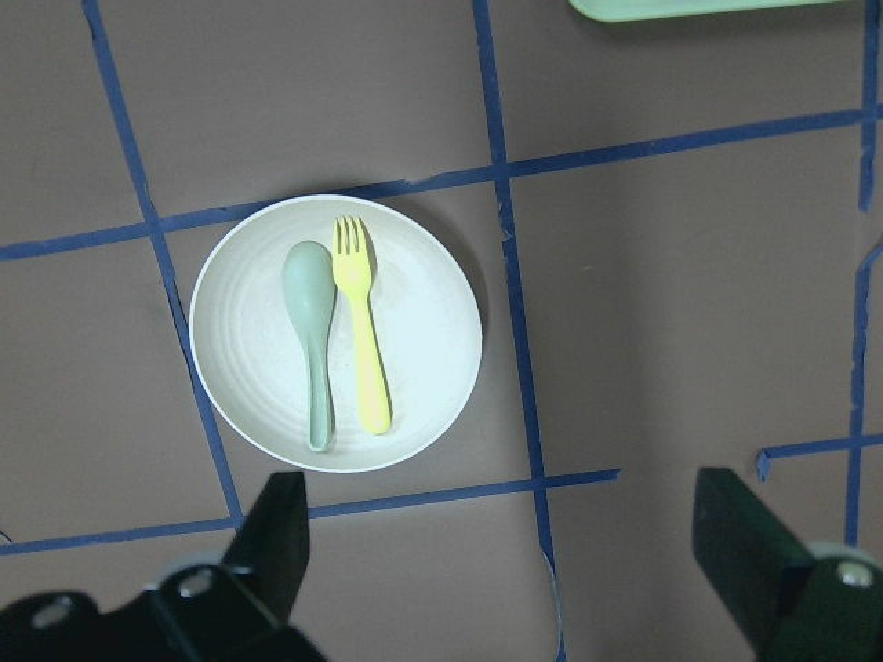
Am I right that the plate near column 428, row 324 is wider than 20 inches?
nope
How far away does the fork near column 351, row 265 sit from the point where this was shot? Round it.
17 inches
